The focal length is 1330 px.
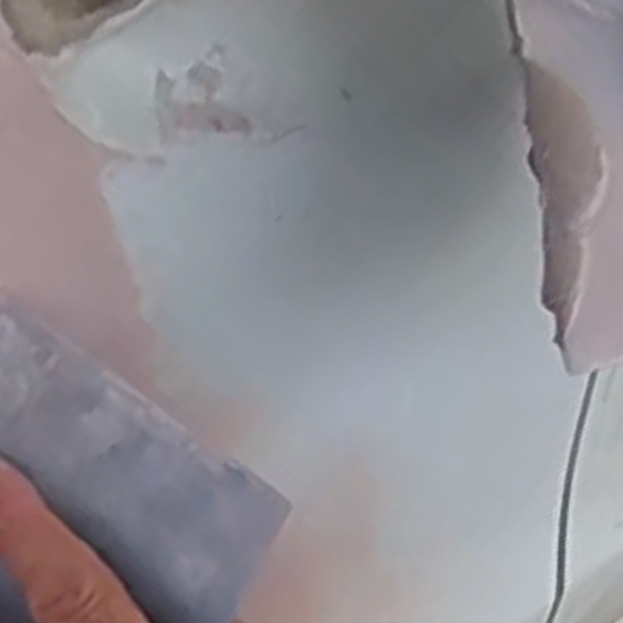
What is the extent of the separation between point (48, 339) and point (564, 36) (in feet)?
0.510

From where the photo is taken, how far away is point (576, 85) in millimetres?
337

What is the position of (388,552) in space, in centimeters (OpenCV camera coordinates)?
(3.2, 10.0, 54.4)

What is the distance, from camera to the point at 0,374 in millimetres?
360

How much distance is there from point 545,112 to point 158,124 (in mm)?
109

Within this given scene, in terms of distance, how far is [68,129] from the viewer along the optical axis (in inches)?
14.03

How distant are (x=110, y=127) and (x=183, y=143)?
23 millimetres

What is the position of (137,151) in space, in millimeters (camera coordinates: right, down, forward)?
(-46, -43, 370)

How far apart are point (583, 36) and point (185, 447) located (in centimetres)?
15.2

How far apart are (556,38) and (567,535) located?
362 mm

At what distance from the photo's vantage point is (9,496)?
0.357 m

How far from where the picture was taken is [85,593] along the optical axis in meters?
0.351

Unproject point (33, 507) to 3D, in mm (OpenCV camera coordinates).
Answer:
(-74, 52, 358)

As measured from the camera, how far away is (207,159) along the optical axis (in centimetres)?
38.3

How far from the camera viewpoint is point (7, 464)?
1.181 ft

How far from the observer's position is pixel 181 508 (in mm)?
366

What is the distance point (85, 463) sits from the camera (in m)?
0.366

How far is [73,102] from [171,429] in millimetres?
89
